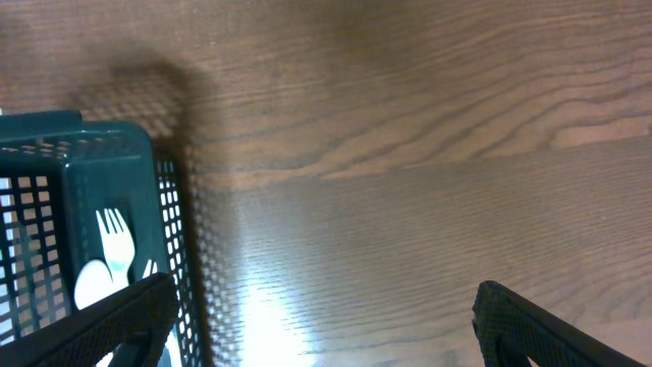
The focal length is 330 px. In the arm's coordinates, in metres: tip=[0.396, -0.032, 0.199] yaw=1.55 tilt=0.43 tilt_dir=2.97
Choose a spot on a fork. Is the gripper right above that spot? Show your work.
Fork: pixel (116, 234)
Spot straight below the gripper: (308, 220)
Gap right in the picture ~ -0.167 m
Gap up in the picture ~ -0.012 m
Picture right, in the arm's axes = (cos(yaw), sin(yaw)) = (cos(1.55), sin(1.55)) = (0.021, 1.000)
Picture up, in the arm's axes = (-sin(yaw), cos(yaw)) = (-1.000, 0.021)
Move = gap right * picture right + gap up * picture up = -0.167 * (0.021, 1.000) + (-0.012) * (-1.000, 0.021) = (0.008, -0.167) m
Target = tip + move = (0.396, -0.032) + (0.008, -0.167) = (0.404, -0.199) m
Length of the move = sqrt(0.008**2 + (-0.167)**2) = 0.167 m
Lined up (within 0.02 m)? 0.167 >= 0.02, so no
